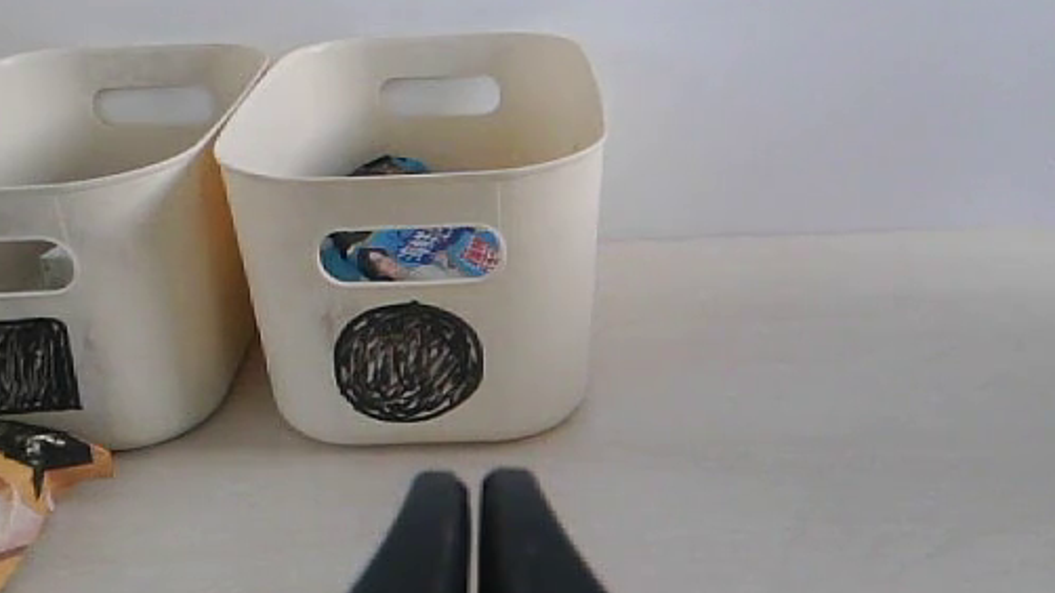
<question>Does the circle bin near (511,331) measure wider than 30 cm across? (Y/N)</question>
<answer>N</answer>
<question>Please tell me the depth of the square bin near (135,352) as seen from the camera. Reply in plain English.</question>
<answer>I'd say 48.5 cm.</answer>
<question>How far back from the lens is the circle bin near (511,331)? Reply in plain English.</question>
<answer>47.2 cm.</answer>
